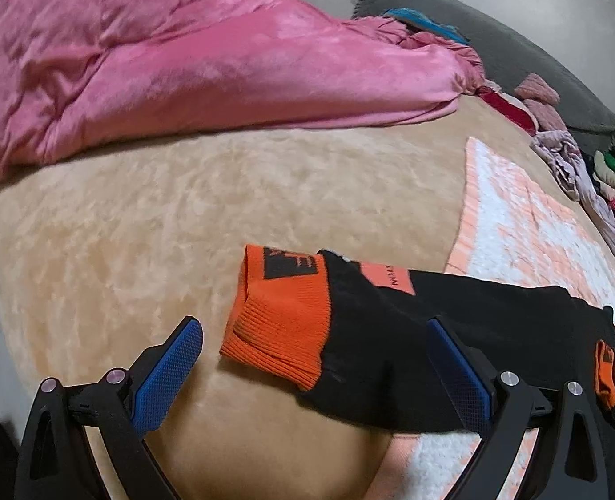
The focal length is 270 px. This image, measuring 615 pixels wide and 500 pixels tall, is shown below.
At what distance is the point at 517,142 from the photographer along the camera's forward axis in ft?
2.383

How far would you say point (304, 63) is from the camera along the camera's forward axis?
0.284 meters

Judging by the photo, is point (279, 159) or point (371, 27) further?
point (371, 27)

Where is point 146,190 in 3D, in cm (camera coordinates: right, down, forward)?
(-13.9, -5.1, 20.4)

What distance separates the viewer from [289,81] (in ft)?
0.920

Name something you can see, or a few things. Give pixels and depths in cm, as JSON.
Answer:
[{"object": "beige plush bed cover", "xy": [134, 229], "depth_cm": 17.5}, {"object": "black long-sleeved sweatshirt", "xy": [481, 340], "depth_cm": 15.9}]

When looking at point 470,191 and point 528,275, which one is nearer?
point 528,275

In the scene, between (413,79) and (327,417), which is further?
(413,79)

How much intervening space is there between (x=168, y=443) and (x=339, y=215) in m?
0.209

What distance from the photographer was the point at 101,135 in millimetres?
213

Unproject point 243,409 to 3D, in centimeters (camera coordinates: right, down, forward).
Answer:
(-3.3, 8.1, 12.0)

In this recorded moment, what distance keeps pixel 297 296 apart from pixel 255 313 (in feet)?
0.093

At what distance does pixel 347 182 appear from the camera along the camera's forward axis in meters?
0.270

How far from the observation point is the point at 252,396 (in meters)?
0.126

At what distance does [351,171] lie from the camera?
28.5cm

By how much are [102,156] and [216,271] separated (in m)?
0.205

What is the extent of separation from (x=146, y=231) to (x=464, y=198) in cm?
34.9

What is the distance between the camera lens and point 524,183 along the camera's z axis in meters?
0.428
